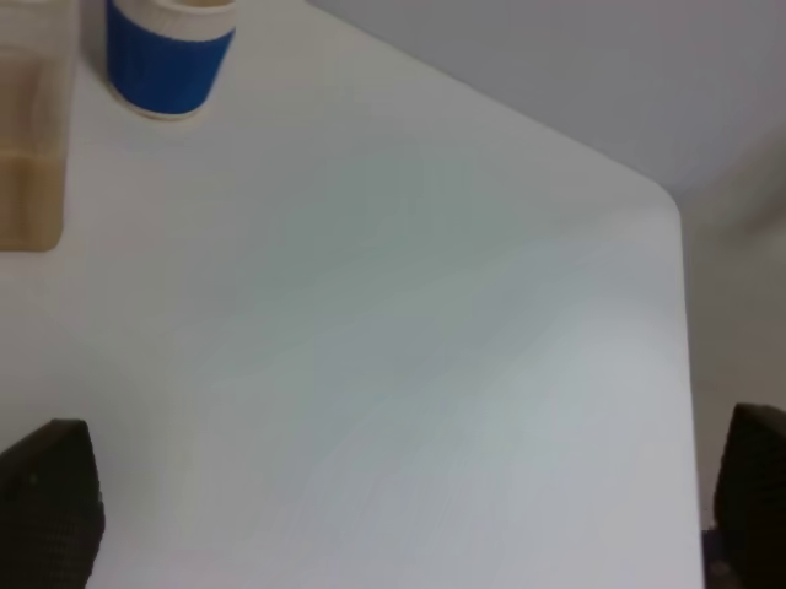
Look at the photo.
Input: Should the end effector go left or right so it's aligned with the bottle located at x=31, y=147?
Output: left
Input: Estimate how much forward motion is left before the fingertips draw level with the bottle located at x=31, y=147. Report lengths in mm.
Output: 191 mm
